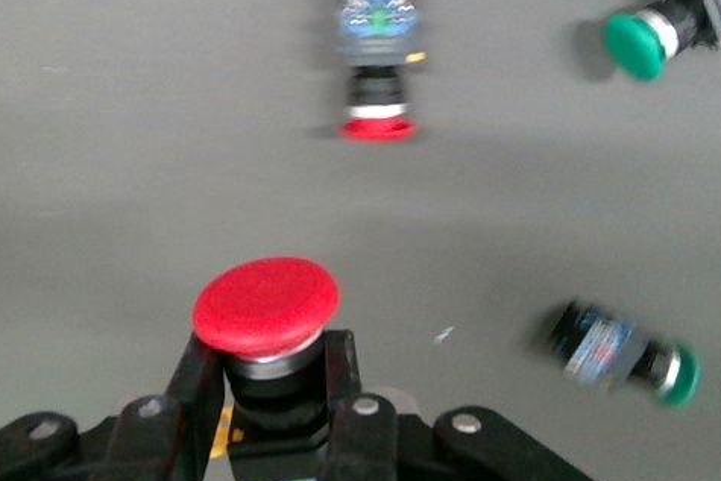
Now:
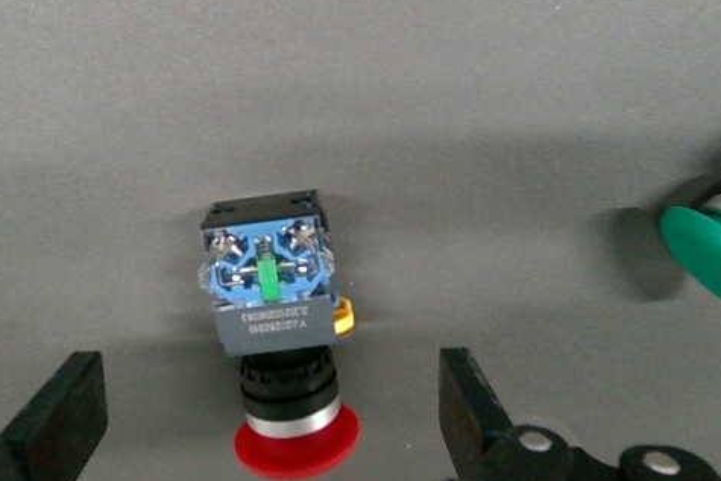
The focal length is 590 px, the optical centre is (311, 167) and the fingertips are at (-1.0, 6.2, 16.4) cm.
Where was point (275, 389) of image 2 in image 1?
[370, 88]
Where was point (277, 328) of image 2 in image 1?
[376, 51]
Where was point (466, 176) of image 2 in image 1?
out of view
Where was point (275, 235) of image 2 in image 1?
out of view
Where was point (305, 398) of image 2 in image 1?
[386, 95]
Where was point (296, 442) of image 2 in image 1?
[377, 121]
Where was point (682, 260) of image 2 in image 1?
[612, 48]
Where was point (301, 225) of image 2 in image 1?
out of view
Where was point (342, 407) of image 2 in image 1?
[406, 110]
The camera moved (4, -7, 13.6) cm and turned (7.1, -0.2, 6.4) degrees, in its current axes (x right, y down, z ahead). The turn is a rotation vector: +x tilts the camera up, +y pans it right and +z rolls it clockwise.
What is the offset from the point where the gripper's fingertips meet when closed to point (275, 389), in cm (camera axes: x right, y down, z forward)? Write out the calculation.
Match in image 1: (370, 88)
Lens distortion: small
Corrected for the turn = (370, 88) rotated by (-7.1, 0.2, -6.4) degrees = (366, 155)
Disparity in y = 155 - 389 = -234 px
Pixels from centre = 155 - 167 = -12 px
Depth = (focal length * move down - pixels from centre * move ahead) / disparity = (590 * (-7) - (-12) * 13.6) / (-234) = (-4130 - (-163.2)) / (-234) = -3966.8 / (-234) = 17.0 cm
Right of the camera = (x - centre x) * depth / focal length = (275 - 311) * 17.0 / 590 = -1.0 cm
Down from the camera = (y - centre y) * depth / focal length = (389 - 167) * 17.0 / 590 = 6.4 cm
From the fingertips = (right, down, depth) - fingertips = (-1.0, 6.4, 17.0) - (-1.0, 6.2, 16.4) = (0.0, 0.2, 0.6) cm
Between the fingers? maybe
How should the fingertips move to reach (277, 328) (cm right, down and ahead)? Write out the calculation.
Match in image 1: (376, 51)
Lens distortion: small
Corrected for the turn = (376, 51) rotated by (-7.1, 0.2, -6.4) degrees = (368, 119)
Disparity in y = 119 - 328 = -209 px
Pixels from centre = 119 - 167 = -48 px
Depth = (focal length * move down - pixels from centre * move ahead) / disparity = (590 * (-7) - (-48) * 13.6) / (-209) = (-4130 - (-652.8)) / (-209) = -3477.2 / (-209) = 16.6 cm
Right of the camera = (x - centre x) * depth / focal length = (277 - 311) * 16.6 / 590 = -1.0 cm
Down from the camera = (y - centre y) * depth / focal length = (328 - 167) * 16.6 / 590 = 4.5 cm
From the fingertips = (right, down, depth) - fingertips = (-1.0, 4.5, 16.6) - (-1.0, 6.2, 16.4) = (0.0, -1.7, 0.2) cm
Between the fingers? maybe
